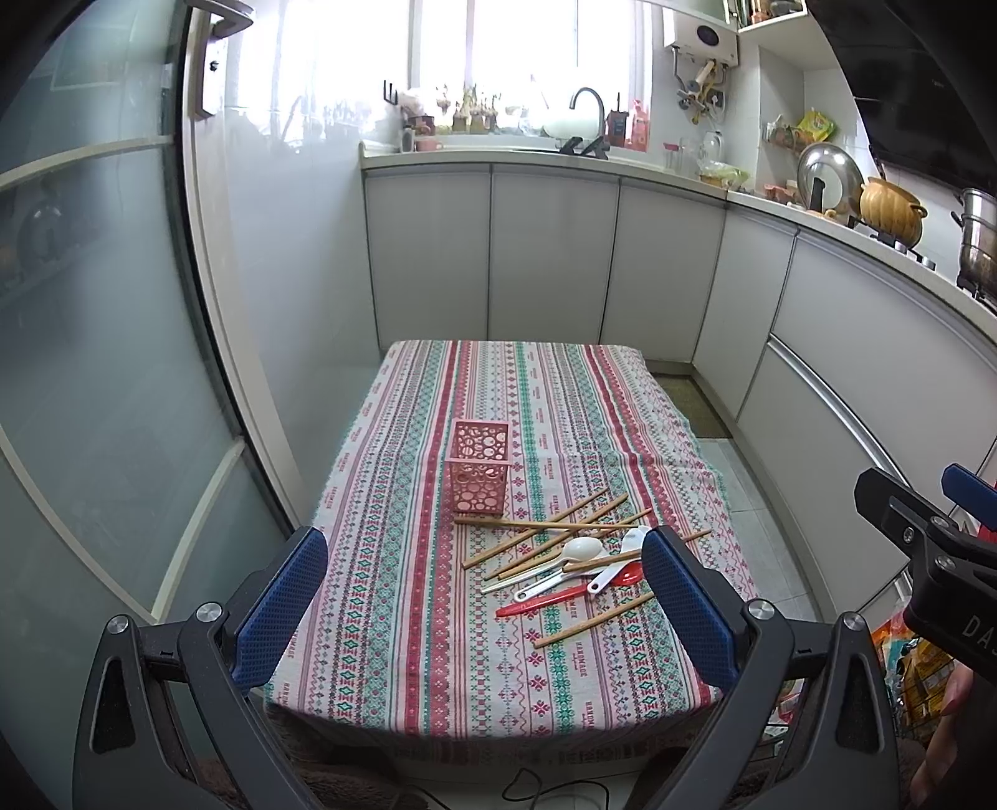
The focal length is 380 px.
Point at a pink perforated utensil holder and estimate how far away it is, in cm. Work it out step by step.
Location: (479, 445)
Endpoints: (474, 512), (480, 420)
Apparent size = sqrt((480 - 474)^2 + (512 - 420)^2) = 92 px
Actual size ≈ 12.2 cm
Depth = focal length * actual size / apparent size = 380 * 12.2 / 92 = 50.4 cm
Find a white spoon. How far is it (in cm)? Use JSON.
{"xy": [579, 549], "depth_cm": 43.8}
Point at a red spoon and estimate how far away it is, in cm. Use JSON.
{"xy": [631, 575], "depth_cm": 42.0}
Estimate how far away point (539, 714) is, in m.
0.292
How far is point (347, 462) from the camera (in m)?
0.562
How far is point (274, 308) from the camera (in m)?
0.651
